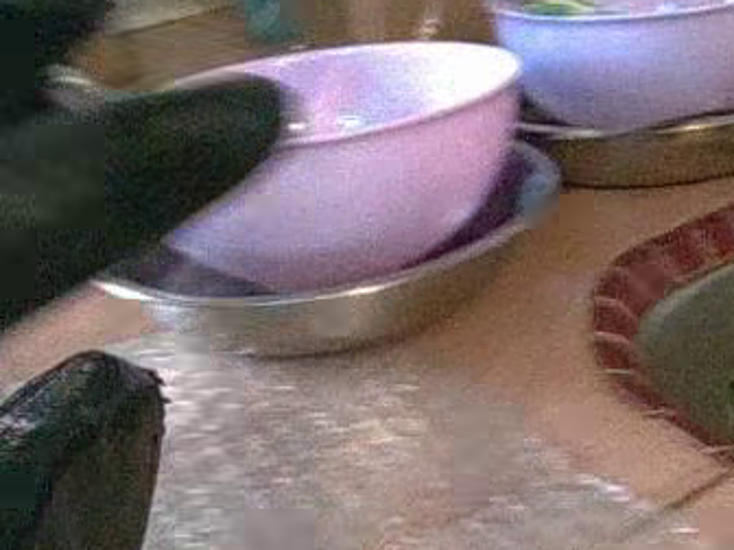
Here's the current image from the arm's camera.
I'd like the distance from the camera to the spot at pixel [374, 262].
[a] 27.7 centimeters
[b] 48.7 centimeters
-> [a]
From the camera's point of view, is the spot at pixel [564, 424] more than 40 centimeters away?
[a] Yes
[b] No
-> [b]
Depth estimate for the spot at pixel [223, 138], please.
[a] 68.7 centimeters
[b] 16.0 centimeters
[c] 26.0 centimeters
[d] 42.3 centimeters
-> [b]
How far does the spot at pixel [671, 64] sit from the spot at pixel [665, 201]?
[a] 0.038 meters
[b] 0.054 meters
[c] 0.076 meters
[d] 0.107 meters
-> [b]
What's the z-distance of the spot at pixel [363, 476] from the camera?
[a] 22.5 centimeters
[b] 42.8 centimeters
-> [a]
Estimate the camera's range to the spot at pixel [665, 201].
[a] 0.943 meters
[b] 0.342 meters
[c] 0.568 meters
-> [b]
